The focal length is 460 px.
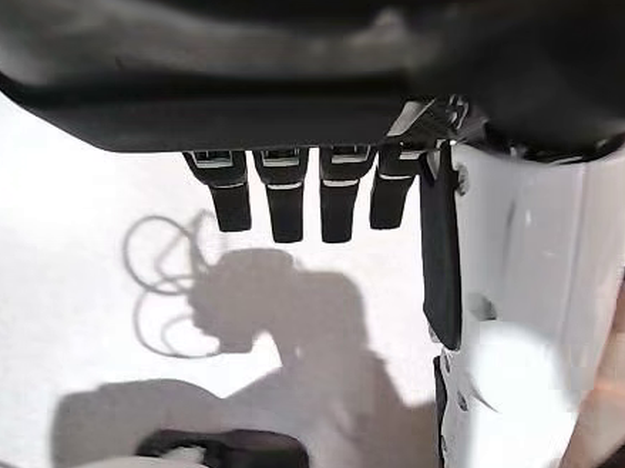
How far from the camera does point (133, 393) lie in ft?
1.568

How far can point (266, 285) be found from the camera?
0.531 metres

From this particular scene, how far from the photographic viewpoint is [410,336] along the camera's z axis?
54.6 cm

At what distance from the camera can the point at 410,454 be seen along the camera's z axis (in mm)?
503

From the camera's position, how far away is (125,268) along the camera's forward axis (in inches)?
20.37

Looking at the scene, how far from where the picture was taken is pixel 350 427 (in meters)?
0.500

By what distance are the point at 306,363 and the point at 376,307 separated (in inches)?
4.23

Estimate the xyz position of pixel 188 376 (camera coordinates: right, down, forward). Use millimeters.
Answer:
(-135, 155, 490)

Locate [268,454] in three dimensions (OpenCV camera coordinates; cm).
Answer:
(-4.4, 21.8, 44.1)

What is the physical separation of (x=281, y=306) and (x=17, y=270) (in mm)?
292

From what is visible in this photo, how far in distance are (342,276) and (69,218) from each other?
32.2 centimetres

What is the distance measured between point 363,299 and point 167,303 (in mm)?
227

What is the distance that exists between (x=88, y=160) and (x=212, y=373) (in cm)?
29.1

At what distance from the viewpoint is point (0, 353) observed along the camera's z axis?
0.478 metres

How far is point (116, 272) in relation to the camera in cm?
51.5

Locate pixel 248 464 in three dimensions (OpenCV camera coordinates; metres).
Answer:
(-0.062, 0.222, 0.428)

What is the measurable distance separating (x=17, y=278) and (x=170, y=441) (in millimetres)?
246

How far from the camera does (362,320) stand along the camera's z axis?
54.0 centimetres
